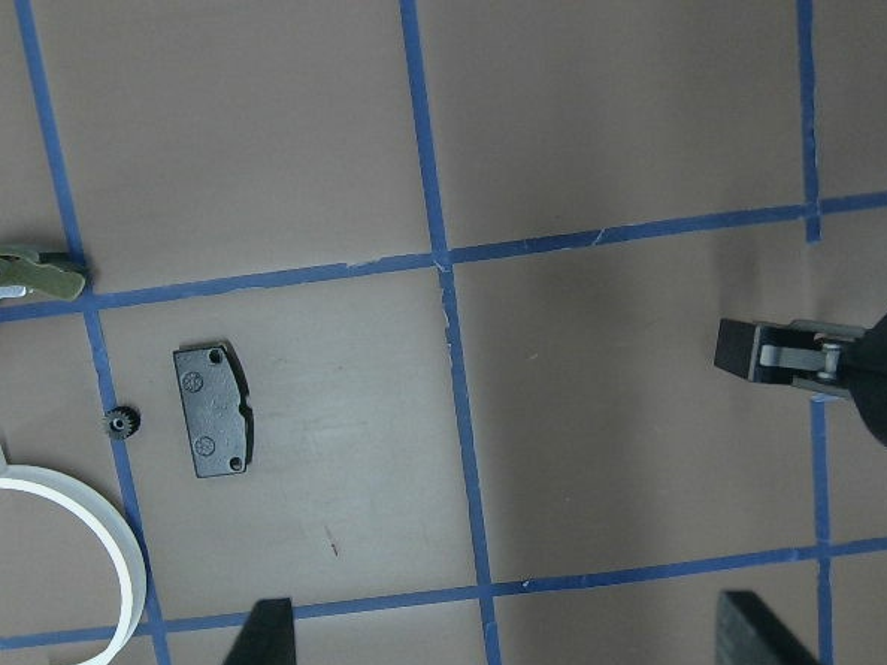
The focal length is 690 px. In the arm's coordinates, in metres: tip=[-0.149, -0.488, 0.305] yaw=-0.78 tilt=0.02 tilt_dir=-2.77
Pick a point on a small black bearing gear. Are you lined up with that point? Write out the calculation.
Small black bearing gear: at (121, 422)
Spot straight below the gripper: (471, 386)
Gap right in the picture: about -0.238 m
Gap up in the picture: about -0.019 m
Picture right, in the arm's axes = (cos(yaw), sin(yaw)) = (cos(-0.78), sin(-0.78)) = (0.711, -0.703)
Picture up, in the arm's axes = (-sin(yaw), cos(yaw)) = (0.703, 0.711)
Move = gap right * picture right + gap up * picture up = -0.238 * (0.711, -0.703) + (-0.019) * (0.703, 0.711) = (-0.183, 0.154) m
Goal = tip + move = (-0.149, -0.488) + (-0.183, 0.154) = (-0.332, -0.334) m
Distance to move = sqrt((-0.183)^2 + 0.154^2) = 0.239 m
Lined up (within 0.02 m)? 0.239 >= 0.02, so no
